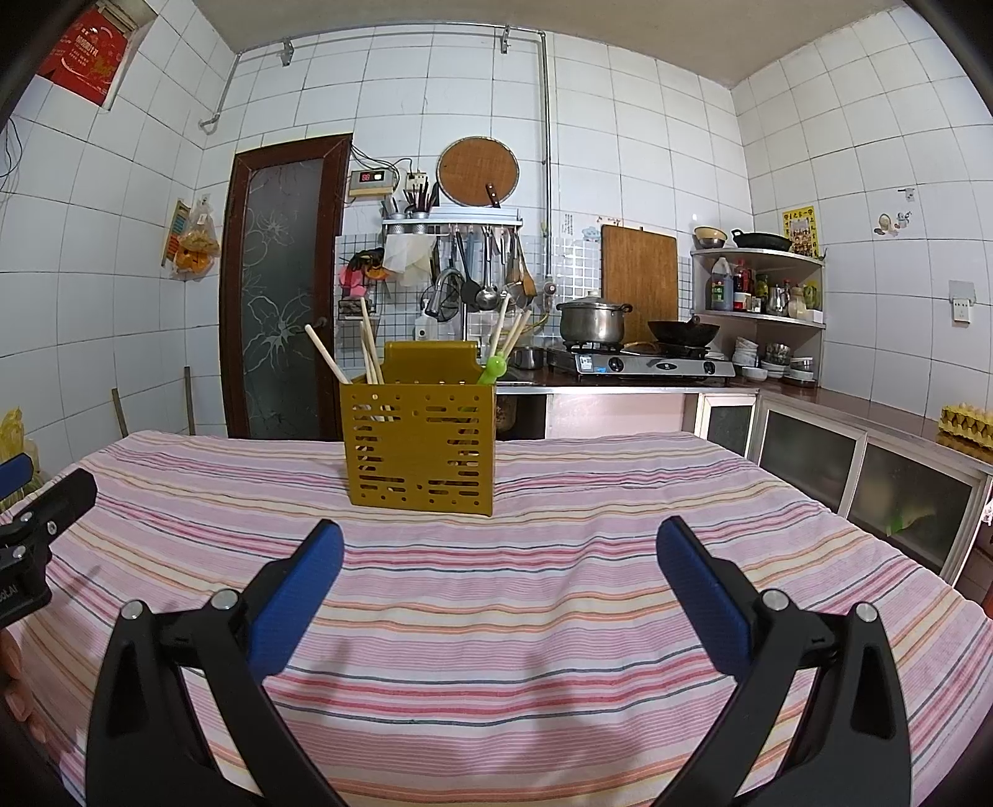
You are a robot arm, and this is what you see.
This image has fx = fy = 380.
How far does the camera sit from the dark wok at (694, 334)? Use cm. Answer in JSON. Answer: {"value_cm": 135.6}
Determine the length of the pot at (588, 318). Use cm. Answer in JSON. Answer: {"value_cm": 23.2}
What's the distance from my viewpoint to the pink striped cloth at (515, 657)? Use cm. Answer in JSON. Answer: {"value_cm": 18.7}
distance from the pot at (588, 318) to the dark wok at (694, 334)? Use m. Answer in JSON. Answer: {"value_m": 0.462}
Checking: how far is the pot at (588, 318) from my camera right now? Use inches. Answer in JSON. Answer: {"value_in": 51.6}
